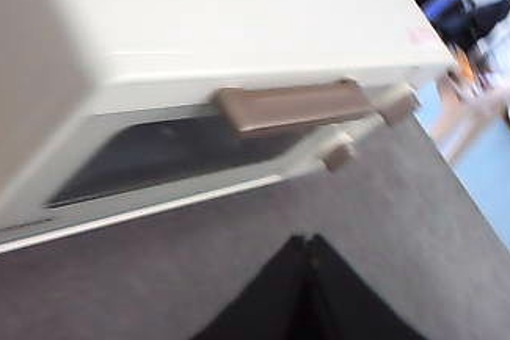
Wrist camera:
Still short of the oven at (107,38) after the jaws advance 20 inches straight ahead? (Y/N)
N
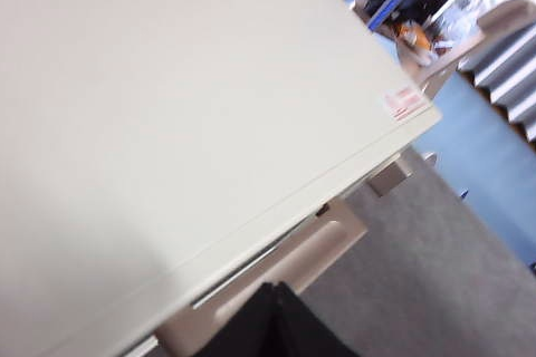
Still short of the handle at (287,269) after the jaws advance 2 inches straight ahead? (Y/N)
Y
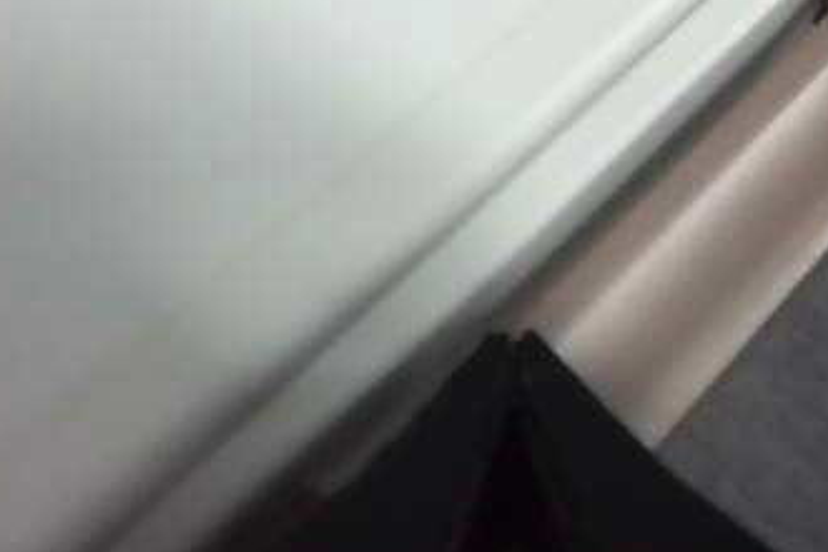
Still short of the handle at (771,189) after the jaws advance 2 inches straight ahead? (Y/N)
N
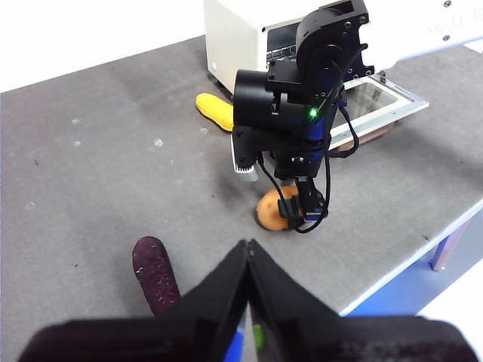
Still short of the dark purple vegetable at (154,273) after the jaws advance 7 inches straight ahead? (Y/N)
Y
